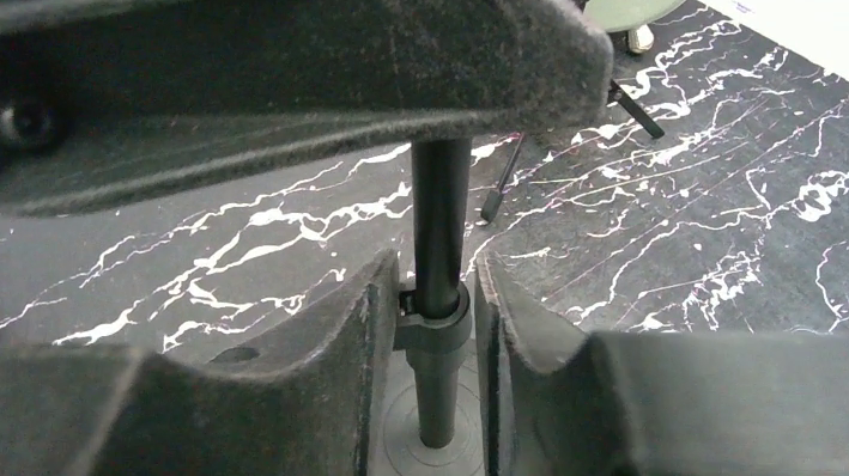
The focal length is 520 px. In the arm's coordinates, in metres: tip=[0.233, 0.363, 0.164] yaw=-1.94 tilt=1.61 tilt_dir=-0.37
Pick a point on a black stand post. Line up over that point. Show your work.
Black stand post: at (440, 158)
Spot straight below the gripper: (435, 436)
Error right in the picture ≈ 0.002 m
Error up in the picture ≈ -0.013 m (as if seen from straight overhead; perspective puts the point's pixel above the landing spot)
Picture right, in the arm's axes = (cos(yaw), sin(yaw)) = (cos(-1.94), sin(-1.94)) = (-0.361, -0.933)
Picture up, in the arm's axes = (-sin(yaw), cos(yaw)) = (0.933, -0.361)
Move = error right × picture right + error up × picture up = 0.002 × (-0.361, -0.933) + (-0.013) × (0.933, -0.361) = (-0.013, 0.003) m
New position = tip + move = (0.233, 0.363) + (-0.013, 0.003) = (0.220, 0.366) m
Distance to move = √((-0.013)² + 0.003²) = 0.013 m
Lined up before moving (within 0.02 m)? 0.013 < 0.02, so yes
